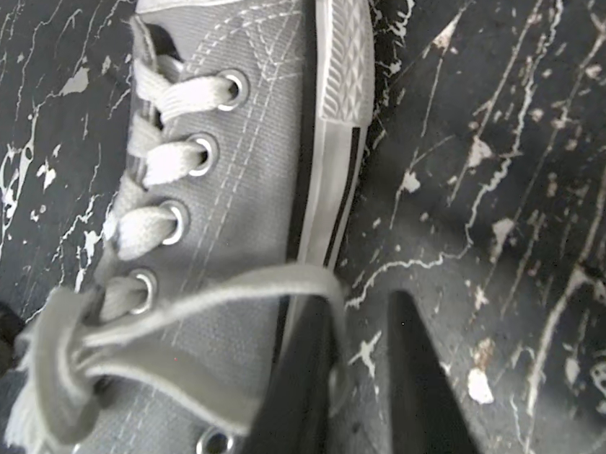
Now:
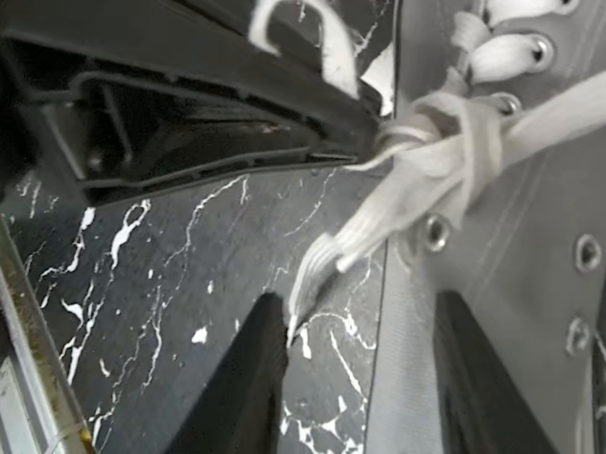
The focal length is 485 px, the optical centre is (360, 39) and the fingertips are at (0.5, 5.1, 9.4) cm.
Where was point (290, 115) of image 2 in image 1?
out of view
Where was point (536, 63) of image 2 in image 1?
[172, 233]
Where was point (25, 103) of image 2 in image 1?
out of view
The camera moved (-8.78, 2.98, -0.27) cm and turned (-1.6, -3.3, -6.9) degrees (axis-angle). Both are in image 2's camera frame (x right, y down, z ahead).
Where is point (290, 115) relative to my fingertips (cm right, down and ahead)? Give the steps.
In image 1: out of view, so can't triangulate
Depth ≈ 11.0 cm
Right of the camera = (x − centre x) × depth ÷ focal length = (290 − 360) × 11.0 ÷ 485 = -1.6 cm
Down from the camera = (y − centre y) × depth ÷ focal length = (115 − 39) × 11.0 ÷ 485 = 1.7 cm
From the fingertips = (right, down, depth) − fingertips = (-1.6, 1.7, 11.0) − (0.5, 5.1, 9.4) = (-2.1, -3.4, 1.6) cm
Is that point where the fingertips would close? no
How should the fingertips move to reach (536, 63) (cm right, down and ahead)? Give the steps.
In image 1: (172, 233)
Lens distortion: small
Corrected for the turn = (172, 233) rotated by (1.6, 3.3, 6.9) degrees = (185, 192)
Parallax in x = 185 − 536 = -351 px
Pixels from centre = 185 − 360 = -175 px
Depth = (focal length × move right − pixels from centre × move ahead) ÷ parallax = (485 × (-8.78) − (-175) × (-0.27)) ÷ (-351) = (-4258.3 − 47.25) ÷ (-351) = -4305.55 ÷ (-351) = 12.3 cm
Right of the camera = (x − centre x) × depth ÷ focal length = (536 − 360) × 12.3 ÷ 485 = 4.5 cm
Down from the camera = (y − centre y) × depth ÷ focal length = (63 − 39) × 12.3 ÷ 485 = 0.6 cm
From the fingertips = (right, down, depth) − fingertips = (4.5, 0.6, 12.3) − (0.5, 5.1, 9.4) = (4.0, -4.5, 2.9) cm
Is that point where the fingertips would close? no
